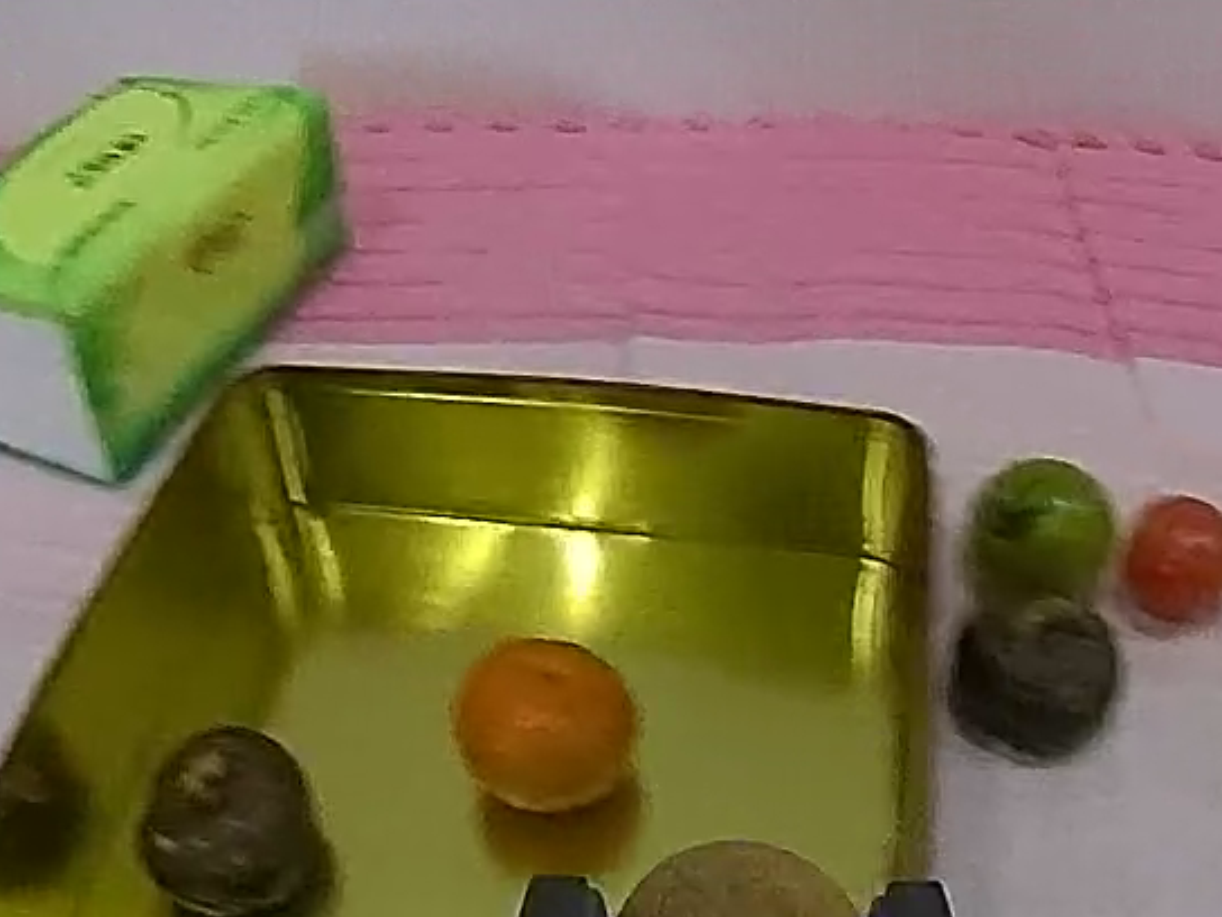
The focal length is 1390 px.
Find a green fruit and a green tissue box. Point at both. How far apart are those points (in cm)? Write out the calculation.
Green fruit: at (1043, 520), depth ≈ 31.9 cm
Green tissue box: at (122, 268), depth ≈ 34.6 cm
Gap across the image ≈ 24.9 cm
Depth gap = 34.6 − 31.9 = 2.7 cm
Straight-line distance = √(gap across the image² + depth gap²) = √(24.9² + 2.7²) = 25.0 cm
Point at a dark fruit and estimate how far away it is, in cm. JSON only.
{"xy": [228, 823], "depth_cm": 26.2}
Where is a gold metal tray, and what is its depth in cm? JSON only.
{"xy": [391, 482], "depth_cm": 34.8}
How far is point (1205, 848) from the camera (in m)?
0.289
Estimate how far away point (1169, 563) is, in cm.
32.6
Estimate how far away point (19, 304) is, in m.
0.333
